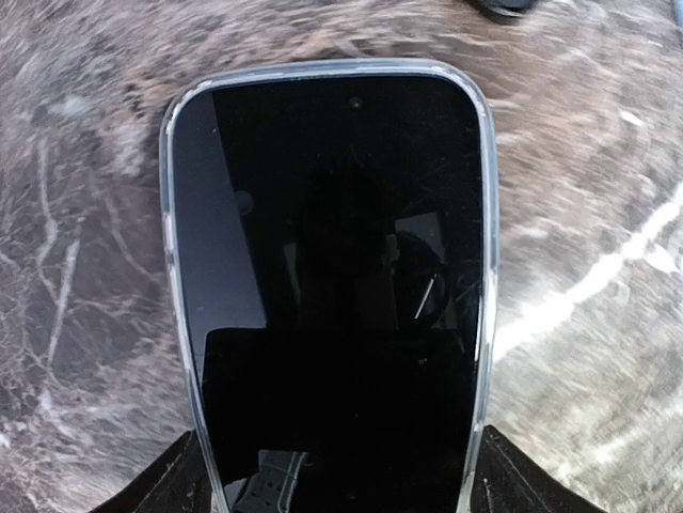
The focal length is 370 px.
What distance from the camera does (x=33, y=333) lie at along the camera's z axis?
0.090 meters

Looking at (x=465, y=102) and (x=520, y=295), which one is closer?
(x=465, y=102)

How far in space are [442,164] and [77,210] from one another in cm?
9.8

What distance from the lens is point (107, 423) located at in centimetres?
9.5

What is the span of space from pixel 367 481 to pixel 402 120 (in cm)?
8.9

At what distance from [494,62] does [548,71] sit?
0.78 inches

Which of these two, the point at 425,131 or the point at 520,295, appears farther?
the point at 520,295

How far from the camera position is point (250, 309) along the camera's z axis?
0.262ft

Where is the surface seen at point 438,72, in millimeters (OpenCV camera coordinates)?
(28, -49, 85)

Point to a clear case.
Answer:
(486, 267)

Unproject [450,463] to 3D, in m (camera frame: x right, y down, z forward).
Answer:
(0.031, 0.054, 0.083)

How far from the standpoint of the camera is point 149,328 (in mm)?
92

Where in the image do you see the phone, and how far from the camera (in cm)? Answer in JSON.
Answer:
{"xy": [330, 290], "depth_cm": 8.0}

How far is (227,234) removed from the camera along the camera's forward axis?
0.078m

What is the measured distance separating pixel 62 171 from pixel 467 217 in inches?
4.35

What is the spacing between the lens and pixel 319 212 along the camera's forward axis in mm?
77

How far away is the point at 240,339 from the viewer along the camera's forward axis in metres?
0.081

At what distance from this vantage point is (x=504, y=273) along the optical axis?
96 millimetres
